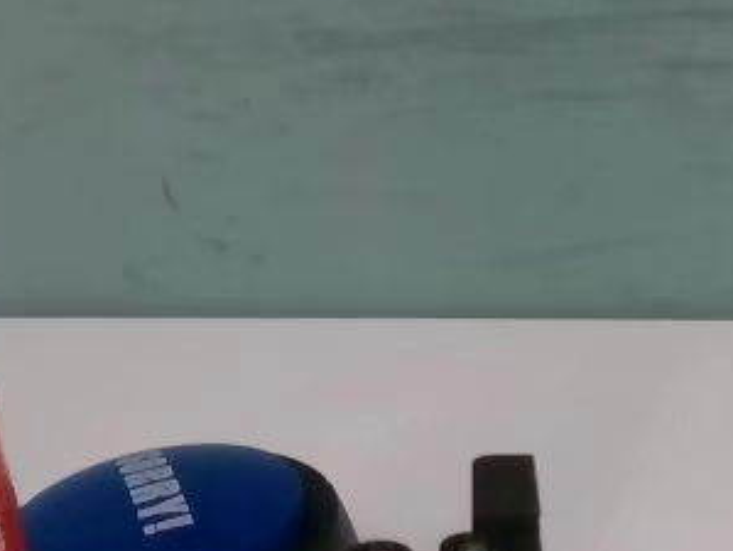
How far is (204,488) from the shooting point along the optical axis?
32.8 centimetres

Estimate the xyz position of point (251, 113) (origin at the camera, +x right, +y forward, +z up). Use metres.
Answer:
(-0.040, 0.525, 0.057)

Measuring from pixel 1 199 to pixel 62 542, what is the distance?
0.916ft

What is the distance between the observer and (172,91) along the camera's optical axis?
1.746ft

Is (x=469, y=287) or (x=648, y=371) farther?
(x=469, y=287)

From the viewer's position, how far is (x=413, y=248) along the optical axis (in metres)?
0.52

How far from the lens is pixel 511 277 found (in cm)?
51.5

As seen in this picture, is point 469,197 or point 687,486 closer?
point 687,486

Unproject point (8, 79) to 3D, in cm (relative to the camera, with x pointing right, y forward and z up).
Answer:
(-13.0, 55.3, 7.2)

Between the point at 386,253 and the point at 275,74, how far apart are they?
0.07m

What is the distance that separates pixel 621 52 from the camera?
474mm

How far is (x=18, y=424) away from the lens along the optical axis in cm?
48.5

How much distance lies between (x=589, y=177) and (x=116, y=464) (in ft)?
0.70

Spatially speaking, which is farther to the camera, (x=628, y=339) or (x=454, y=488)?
(x=628, y=339)

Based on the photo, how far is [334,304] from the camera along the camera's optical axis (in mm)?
542

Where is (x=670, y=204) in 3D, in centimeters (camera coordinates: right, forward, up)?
(10.1, 48.7, 2.4)

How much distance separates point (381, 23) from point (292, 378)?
4.82 inches

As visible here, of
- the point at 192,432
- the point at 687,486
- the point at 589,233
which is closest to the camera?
the point at 687,486

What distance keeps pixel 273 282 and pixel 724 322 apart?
164 millimetres

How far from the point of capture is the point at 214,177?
539 mm

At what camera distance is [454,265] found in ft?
1.71

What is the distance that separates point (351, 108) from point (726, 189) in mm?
131

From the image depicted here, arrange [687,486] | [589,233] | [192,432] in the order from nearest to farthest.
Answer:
1. [687,486]
2. [192,432]
3. [589,233]
